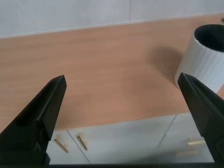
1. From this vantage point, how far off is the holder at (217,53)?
15.1 in
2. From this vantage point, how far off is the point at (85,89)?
22.3 in
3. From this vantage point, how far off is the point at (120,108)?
20.1 in
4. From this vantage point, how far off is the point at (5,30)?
31.6 in
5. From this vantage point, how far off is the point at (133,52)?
27.5 in
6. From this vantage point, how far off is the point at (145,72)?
24.2 in
